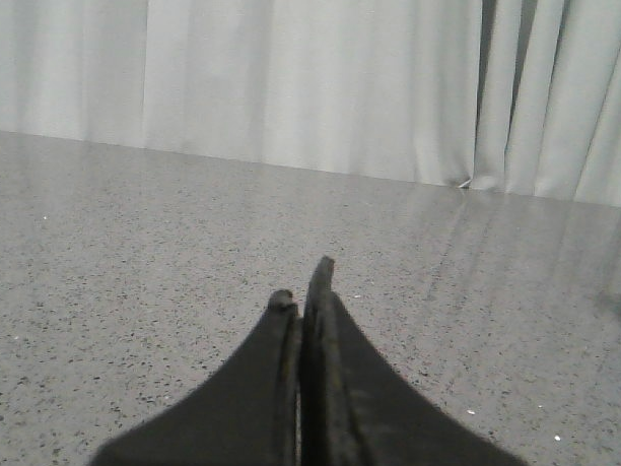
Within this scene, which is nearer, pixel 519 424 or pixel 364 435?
pixel 364 435

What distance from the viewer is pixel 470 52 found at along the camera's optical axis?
728mm

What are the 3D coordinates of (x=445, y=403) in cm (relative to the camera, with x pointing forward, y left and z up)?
(28.0, -7.5, -9.4)

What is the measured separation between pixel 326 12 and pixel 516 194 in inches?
16.68

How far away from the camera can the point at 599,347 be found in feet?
1.193

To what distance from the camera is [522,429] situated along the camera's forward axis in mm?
268

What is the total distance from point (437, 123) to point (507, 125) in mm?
113

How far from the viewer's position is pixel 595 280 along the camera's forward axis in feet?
1.606

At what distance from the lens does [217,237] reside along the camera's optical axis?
472 millimetres

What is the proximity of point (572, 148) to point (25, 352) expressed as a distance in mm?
806

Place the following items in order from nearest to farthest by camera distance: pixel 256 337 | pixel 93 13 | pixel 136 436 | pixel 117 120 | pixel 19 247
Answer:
pixel 136 436, pixel 256 337, pixel 19 247, pixel 93 13, pixel 117 120

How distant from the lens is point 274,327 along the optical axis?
10.1 cm

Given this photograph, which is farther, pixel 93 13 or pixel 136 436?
pixel 93 13

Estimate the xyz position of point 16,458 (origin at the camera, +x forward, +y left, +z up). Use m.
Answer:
(0.209, 0.121, -0.092)

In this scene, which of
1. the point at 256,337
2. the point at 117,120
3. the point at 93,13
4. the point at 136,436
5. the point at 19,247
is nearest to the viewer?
the point at 136,436

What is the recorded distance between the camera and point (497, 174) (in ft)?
2.654

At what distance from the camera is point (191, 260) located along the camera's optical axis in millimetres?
413

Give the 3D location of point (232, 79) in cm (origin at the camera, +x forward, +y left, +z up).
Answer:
(74.1, 11.7, 23.0)

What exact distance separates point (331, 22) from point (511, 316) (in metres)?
0.507

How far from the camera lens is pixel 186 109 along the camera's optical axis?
0.756m

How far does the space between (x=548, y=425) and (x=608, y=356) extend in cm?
11.3

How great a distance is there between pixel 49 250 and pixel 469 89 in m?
0.613

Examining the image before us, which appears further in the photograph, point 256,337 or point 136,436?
point 256,337
